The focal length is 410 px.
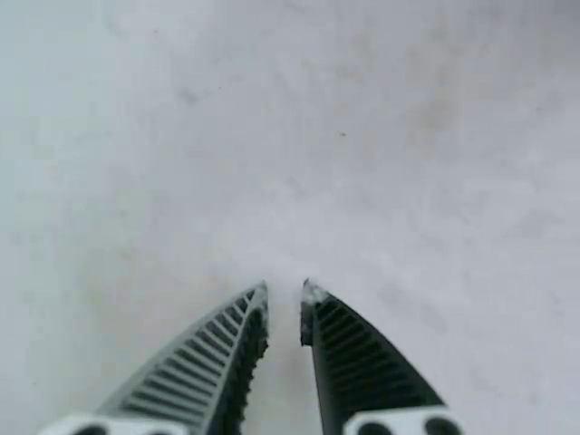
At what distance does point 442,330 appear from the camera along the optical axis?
145 mm

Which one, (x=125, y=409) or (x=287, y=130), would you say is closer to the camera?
(x=125, y=409)

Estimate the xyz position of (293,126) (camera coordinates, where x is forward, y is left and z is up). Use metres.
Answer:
(0.162, -0.004, 0.034)

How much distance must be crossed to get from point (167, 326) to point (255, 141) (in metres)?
0.082

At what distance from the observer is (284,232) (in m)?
0.159

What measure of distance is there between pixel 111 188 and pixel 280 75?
86 mm

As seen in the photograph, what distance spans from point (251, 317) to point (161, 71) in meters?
0.115

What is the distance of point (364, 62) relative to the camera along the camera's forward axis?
157 mm

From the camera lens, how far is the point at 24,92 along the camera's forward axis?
191 millimetres

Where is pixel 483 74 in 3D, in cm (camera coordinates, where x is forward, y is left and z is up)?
(14.8, -7.2, 5.0)

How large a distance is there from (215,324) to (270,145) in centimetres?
7.7

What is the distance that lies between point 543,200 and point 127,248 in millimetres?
159

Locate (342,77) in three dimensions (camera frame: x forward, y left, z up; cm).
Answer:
(15.9, -2.3, 5.2)

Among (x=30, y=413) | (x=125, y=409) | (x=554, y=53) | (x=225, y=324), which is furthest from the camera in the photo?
(x=30, y=413)

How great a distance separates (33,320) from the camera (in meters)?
0.180

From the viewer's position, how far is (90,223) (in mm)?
178

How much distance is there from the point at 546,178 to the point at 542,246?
23 millimetres

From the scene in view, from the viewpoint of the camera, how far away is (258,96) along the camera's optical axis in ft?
0.543

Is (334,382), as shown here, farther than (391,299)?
No

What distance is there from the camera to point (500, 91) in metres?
0.147

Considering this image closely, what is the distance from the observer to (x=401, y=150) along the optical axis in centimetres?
15.2

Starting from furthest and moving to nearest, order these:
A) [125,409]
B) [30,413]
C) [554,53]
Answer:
[30,413] > [554,53] > [125,409]

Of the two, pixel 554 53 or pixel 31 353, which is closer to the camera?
pixel 554 53
